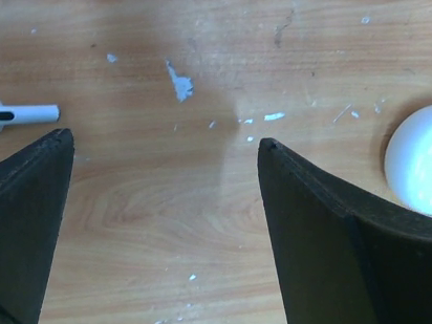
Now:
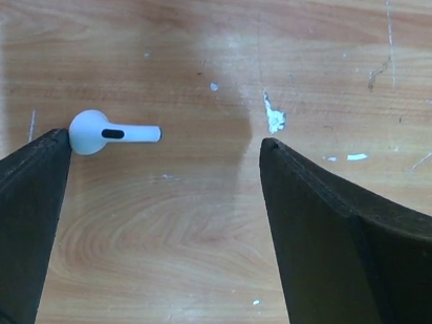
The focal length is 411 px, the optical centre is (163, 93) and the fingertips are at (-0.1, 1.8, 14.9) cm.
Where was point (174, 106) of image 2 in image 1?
[72, 82]
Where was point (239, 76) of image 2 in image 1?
[136, 44]
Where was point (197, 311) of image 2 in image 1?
[130, 294]
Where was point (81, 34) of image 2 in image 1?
out of view
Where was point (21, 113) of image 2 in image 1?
out of view
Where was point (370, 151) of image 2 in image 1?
[287, 109]
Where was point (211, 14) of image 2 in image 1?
out of view
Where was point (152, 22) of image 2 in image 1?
out of view
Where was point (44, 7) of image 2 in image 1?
out of view
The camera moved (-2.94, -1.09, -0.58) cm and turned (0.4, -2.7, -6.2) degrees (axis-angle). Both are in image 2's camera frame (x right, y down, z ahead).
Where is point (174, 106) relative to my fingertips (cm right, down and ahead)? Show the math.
Match in image 1: (72, 82)
Lens distortion: small
Corrected for the turn = (72, 82) rotated by (-0.4, 2.7, 6.2) degrees = (94, 76)
Shift in x = 94 − 174 = -80 px
Pixels from centre = 94 − 163 = -69 px
Depth = (focal length × move right − pixels from centre × move ahead) ÷ shift = (411 × (-2.94) − (-69) × (-0.58)) ÷ (-80) = (-1208.34 − 40.02) ÷ (-80) = -1248.36 ÷ (-80) = 15.6 cm
Right of the camera = (x − centre x) × depth ÷ focal length = (174 − 163) × 15.6 ÷ 411 = 0.4 cm
Down from the camera = (y − centre y) × depth ÷ focal length = (106 − 93) × 15.6 ÷ 411 = 0.5 cm
From the fingertips = (right, down, depth) − fingertips = (0.4, 0.5, 15.6) − (-0.1, 1.8, 14.9) = (0.5, -1.3, 0.7) cm
Is that point where the fingertips would close? maybe
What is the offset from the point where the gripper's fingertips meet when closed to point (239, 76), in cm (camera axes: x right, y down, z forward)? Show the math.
Match in image 1: (136, 44)
Lens distortion: small
Corrected for the turn = (136, 44) rotated by (-0.4, 2.7, 6.2) degrees = (161, 45)
Shift in x = 161 − 239 = -78 px
Pixels from centre = 161 − 163 = -2 px
Depth = (focal length × move right − pixels from centre × move ahead) ÷ shift = (411 × (-2.94) − (-2) × (-0.58)) ÷ (-78) = (-1208.34 − 1.16) ÷ (-78) = -1209.5 ÷ (-78) = 15.5 cm
Right of the camera = (x − centre x) × depth ÷ focal length = (239 − 163) × 15.5 ÷ 411 = 2.9 cm
Down from the camera = (y − centre y) × depth ÷ focal length = (76 − 93) × 15.5 ÷ 411 = -0.6 cm
From the fingertips = (right, down, depth) − fingertips = (2.9, -0.6, 15.5) − (-0.1, 1.8, 14.9) = (3.0, -2.4, 0.6) cm
Is that point where the fingertips would close? no
